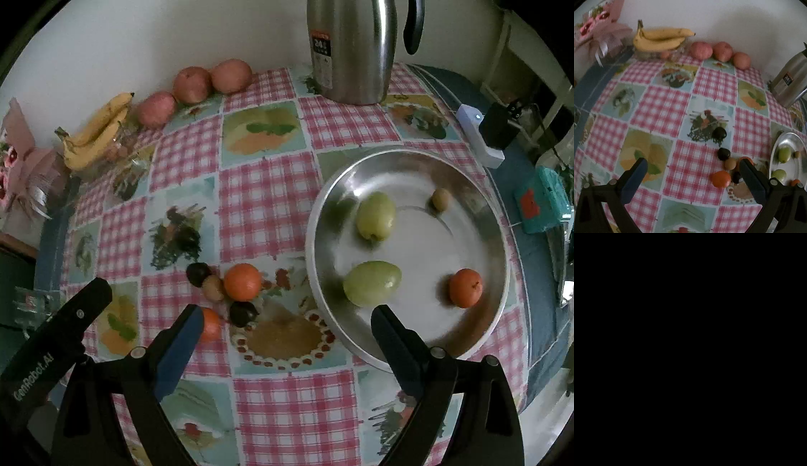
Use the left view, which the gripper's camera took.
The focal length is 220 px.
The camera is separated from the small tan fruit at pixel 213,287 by 201mm.
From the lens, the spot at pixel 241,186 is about 255mm away.
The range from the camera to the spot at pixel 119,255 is 261mm.
